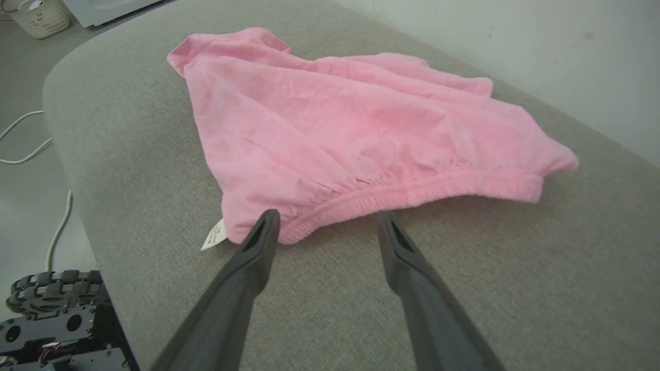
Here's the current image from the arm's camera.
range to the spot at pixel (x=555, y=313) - 169 millimetres.
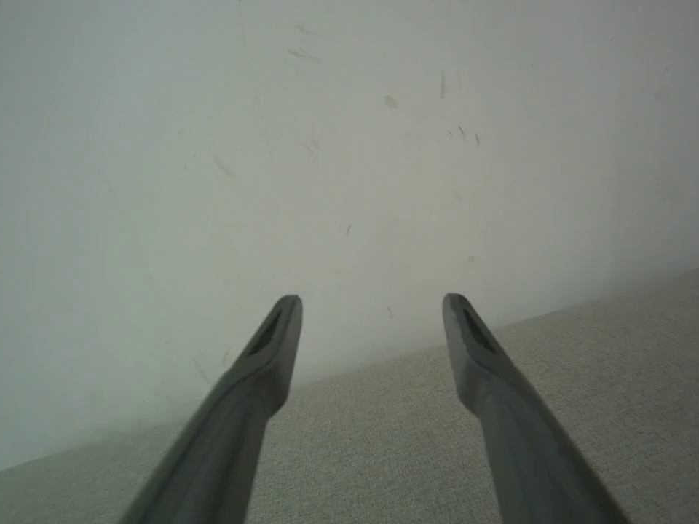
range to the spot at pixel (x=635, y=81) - 396 millimetres.
